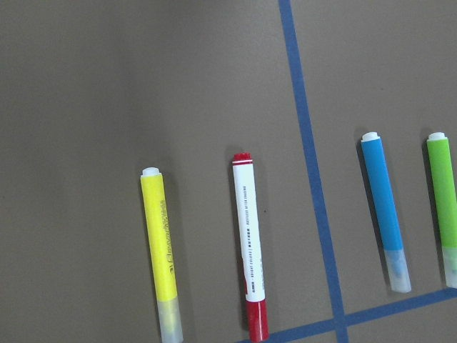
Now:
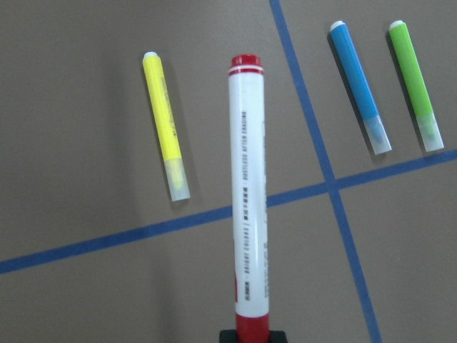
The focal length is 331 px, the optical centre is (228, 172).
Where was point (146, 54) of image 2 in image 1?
[145, 170]
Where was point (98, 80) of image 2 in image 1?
[84, 194]
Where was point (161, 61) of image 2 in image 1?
[162, 178]
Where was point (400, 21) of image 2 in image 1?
[442, 134]
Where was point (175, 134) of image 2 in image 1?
[172, 269]
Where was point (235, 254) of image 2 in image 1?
out of view
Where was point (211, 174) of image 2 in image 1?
[209, 308]
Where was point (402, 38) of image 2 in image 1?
[441, 157]
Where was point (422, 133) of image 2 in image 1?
[445, 266]
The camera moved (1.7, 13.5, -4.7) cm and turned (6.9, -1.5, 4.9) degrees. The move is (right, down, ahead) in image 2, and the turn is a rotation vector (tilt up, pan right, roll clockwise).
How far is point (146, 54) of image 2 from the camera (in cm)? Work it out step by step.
In image 1: (145, 170)
Lens distortion: small
With the camera's turn undone = (145, 170) rotated by (-6.9, 1.5, -4.9) degrees = (155, 217)
Disparity in y = 217 - 54 = 163 px
Pixels from centre = 217 - 172 = 45 px
Depth = (focal length × move down - pixels from centre × move ahead) / disparity = (331 × 13.5 - 45 × (-4.7)) / 163 = (4468.5 - (-211.5)) / 163 = 4680 / 163 = 28.7 cm
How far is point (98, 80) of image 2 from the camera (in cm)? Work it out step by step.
In image 1: (84, 194)
Lens distortion: small
With the camera's turn undone = (84, 194) rotated by (-6.9, 1.5, -4.9) degrees = (96, 246)
Disparity in y = 246 - 80 = 166 px
Pixels from centre = 246 - 172 = 74 px
Depth = (focal length × move down - pixels from centre × move ahead) / disparity = (331 × 13.5 - 74 × (-4.7)) / 166 = (4468.5 - (-347.8)) / 166 = 4816.3 / 166 = 29.0 cm
